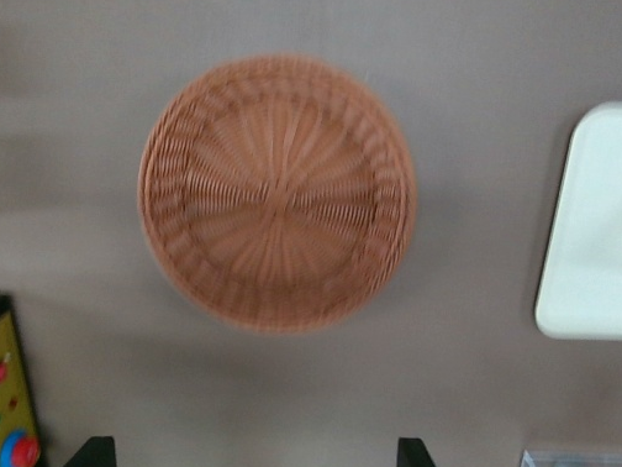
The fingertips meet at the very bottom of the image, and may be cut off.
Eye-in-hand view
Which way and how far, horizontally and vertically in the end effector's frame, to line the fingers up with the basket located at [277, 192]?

0.3 inches left; 3.9 inches up

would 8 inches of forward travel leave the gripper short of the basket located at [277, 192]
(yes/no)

yes

